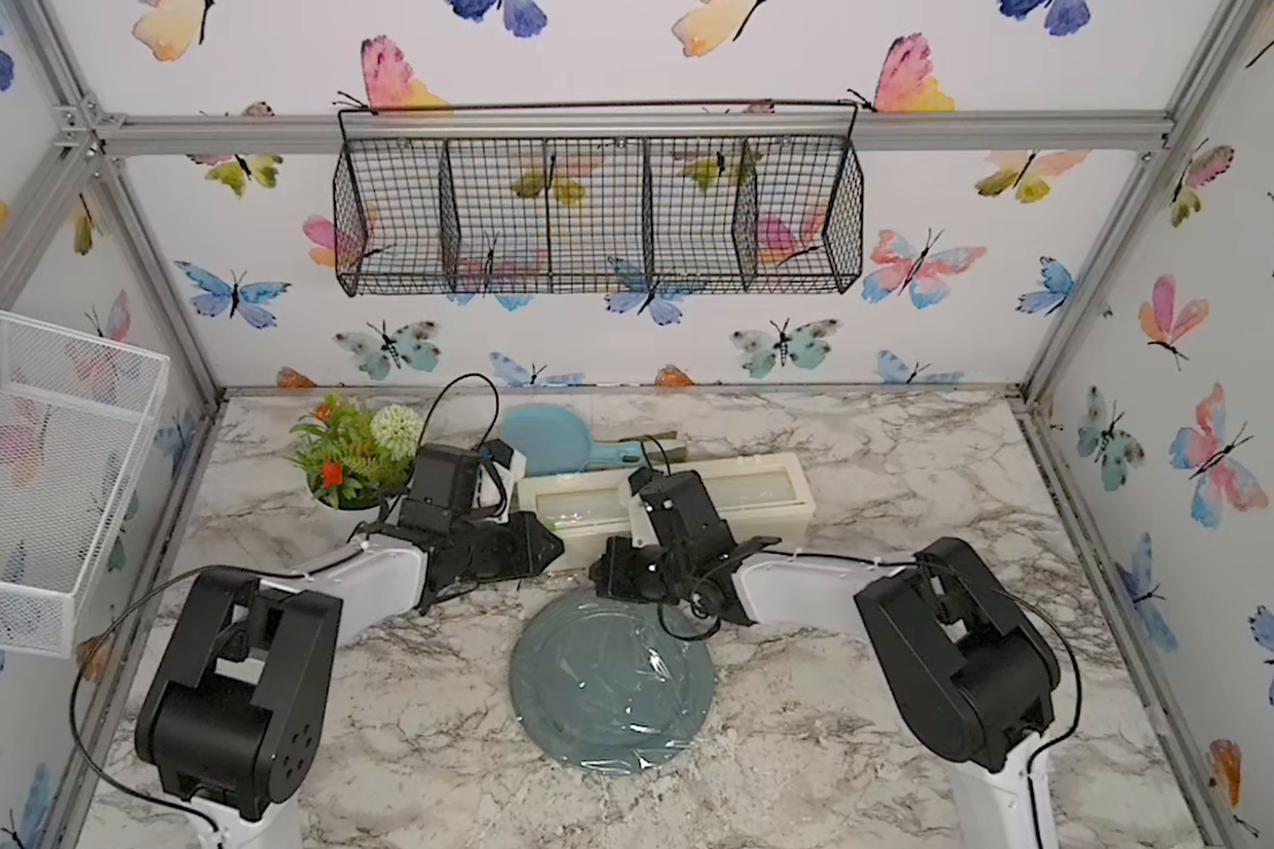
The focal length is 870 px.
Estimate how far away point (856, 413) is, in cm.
121.5
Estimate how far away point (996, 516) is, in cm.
109.8
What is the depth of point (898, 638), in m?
0.566
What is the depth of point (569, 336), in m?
1.218
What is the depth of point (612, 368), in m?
1.243
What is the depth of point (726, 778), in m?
0.889
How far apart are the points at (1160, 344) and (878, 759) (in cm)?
58.6
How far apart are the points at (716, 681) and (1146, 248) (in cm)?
73.0
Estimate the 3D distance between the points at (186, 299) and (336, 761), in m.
0.637
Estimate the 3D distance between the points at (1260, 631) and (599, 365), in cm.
81.1
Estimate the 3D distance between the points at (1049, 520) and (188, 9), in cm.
113.8
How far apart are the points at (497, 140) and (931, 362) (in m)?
0.693
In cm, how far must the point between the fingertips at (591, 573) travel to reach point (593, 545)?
5.3
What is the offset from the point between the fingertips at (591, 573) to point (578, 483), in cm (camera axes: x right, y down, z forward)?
-1.5, -10.5, 1.0
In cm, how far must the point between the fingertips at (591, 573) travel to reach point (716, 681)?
18.7
